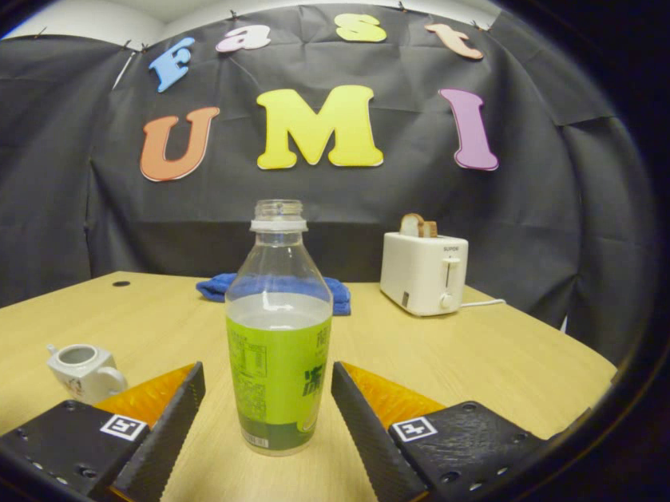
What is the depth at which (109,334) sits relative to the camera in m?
0.264

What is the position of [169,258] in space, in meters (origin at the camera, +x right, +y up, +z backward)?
(-0.539, -0.026, -0.715)

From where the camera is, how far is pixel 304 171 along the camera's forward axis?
0.667 metres

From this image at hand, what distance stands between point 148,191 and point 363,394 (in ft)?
3.109

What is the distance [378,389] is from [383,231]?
58.5cm

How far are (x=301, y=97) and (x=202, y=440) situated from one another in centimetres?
88.4

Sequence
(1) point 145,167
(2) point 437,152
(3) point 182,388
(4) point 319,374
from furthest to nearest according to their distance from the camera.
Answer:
(1) point 145,167 → (2) point 437,152 → (4) point 319,374 → (3) point 182,388

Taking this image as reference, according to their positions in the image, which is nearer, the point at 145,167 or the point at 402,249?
the point at 402,249

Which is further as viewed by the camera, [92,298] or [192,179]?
[192,179]

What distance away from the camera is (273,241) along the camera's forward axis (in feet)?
0.449

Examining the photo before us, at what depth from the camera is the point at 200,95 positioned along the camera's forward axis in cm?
68.1

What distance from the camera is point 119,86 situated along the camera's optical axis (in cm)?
68.2

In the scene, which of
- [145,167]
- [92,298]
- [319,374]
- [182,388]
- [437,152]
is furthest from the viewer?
[145,167]

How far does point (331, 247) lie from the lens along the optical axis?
2.252 feet

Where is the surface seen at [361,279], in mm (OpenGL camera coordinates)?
(75, -89, -706)

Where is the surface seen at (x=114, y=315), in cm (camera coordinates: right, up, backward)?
(-40.7, -14.4, -33.6)

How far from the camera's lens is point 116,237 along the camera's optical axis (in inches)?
28.49

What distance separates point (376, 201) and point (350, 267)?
21.2cm

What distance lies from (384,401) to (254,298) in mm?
88

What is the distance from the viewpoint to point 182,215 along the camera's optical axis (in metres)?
0.698

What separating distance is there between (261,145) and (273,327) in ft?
2.306

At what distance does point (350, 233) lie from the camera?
0.675m

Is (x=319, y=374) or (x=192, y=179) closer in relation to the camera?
(x=319, y=374)
